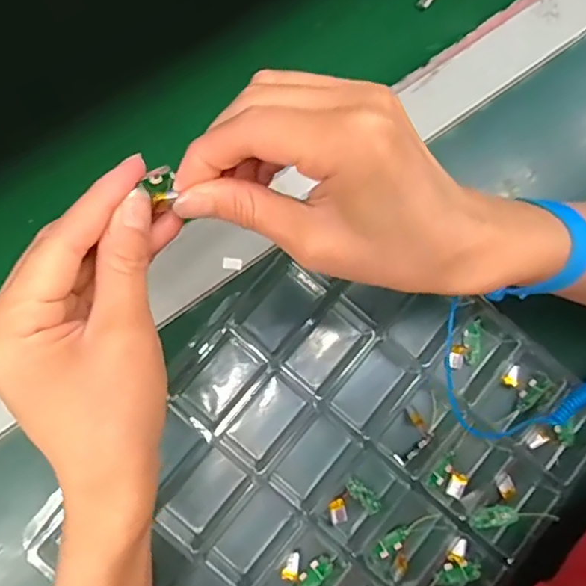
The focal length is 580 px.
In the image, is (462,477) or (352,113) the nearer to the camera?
(352,113)

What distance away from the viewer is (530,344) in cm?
37.2

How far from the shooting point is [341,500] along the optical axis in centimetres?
36.6

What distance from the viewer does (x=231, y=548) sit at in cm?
36.1

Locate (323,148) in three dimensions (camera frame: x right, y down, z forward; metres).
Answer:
(0.010, -0.049, 0.197)

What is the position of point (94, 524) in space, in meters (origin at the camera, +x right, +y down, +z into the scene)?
(-0.075, 0.087, 0.219)

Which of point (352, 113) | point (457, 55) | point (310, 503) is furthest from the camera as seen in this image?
point (457, 55)

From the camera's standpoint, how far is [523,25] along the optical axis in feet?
1.357

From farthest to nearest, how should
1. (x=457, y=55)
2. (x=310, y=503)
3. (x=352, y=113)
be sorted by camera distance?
(x=457, y=55) → (x=310, y=503) → (x=352, y=113)

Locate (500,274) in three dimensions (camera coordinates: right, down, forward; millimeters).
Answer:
(87, -8, 243)

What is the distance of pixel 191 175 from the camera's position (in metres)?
0.225

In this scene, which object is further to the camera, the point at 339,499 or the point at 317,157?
the point at 339,499

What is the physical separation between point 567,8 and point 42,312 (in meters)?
0.420

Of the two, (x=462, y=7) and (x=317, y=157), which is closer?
(x=317, y=157)

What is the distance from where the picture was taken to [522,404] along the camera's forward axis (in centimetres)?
38.1

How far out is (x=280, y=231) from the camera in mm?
225

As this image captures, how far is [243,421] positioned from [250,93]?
0.222m

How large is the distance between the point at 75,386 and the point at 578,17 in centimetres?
42.9

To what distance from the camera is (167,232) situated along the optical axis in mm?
240

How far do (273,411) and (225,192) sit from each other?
189 millimetres

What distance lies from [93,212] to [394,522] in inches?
10.79

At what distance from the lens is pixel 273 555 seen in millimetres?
362

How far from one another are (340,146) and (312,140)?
10 mm
